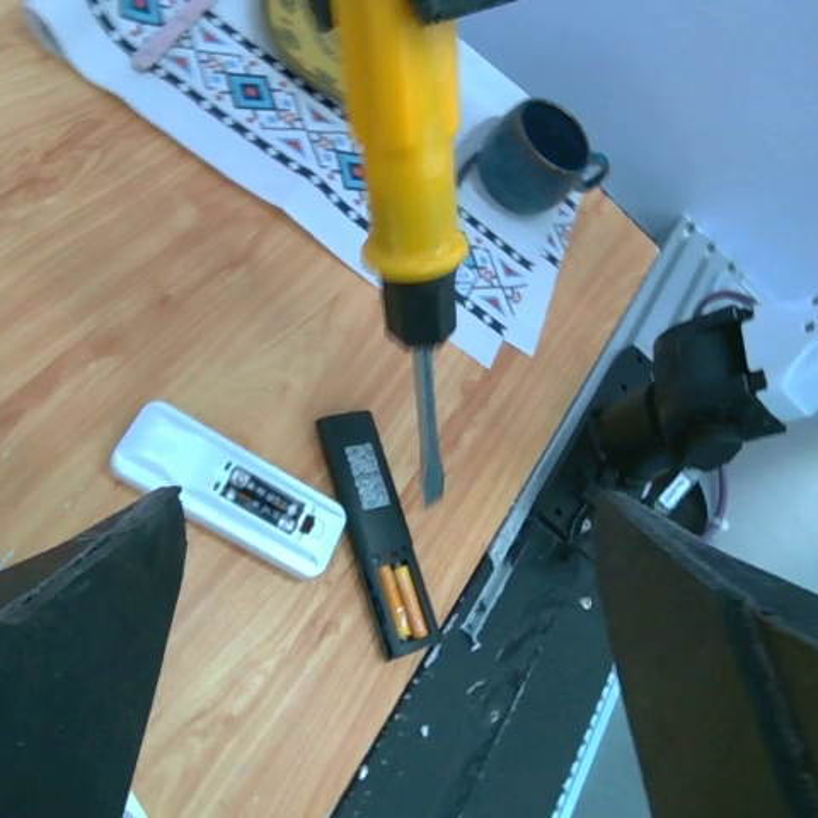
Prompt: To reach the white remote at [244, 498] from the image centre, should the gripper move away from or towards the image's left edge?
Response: towards

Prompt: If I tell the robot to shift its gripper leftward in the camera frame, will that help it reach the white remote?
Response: yes

